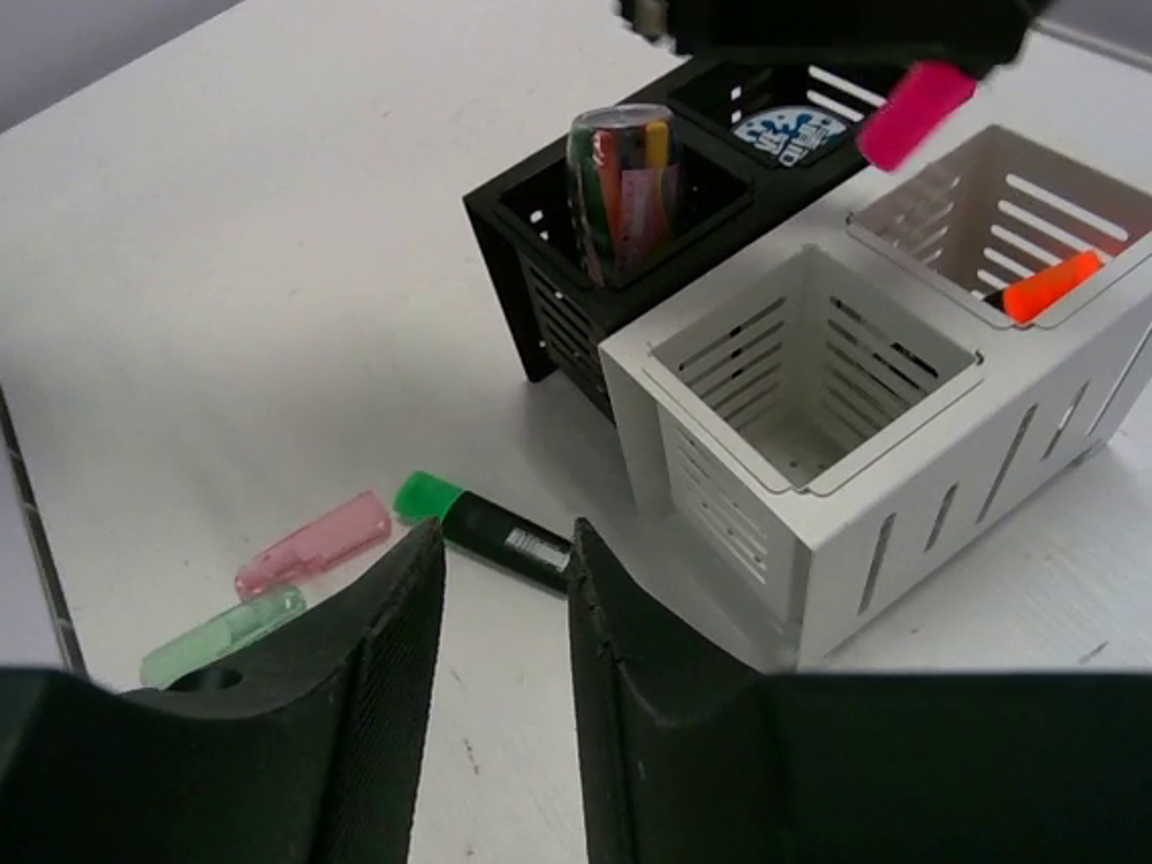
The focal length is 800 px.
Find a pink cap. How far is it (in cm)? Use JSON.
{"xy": [360, 524], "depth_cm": 40.9}
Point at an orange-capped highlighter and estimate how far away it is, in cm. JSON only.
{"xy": [1049, 280], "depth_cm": 29.5}
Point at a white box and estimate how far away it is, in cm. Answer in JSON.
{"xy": [832, 406], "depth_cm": 34.0}
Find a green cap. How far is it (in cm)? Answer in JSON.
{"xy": [426, 497], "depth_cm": 40.2}
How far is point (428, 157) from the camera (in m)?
0.590
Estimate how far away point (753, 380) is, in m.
0.330
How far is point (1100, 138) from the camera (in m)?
0.458
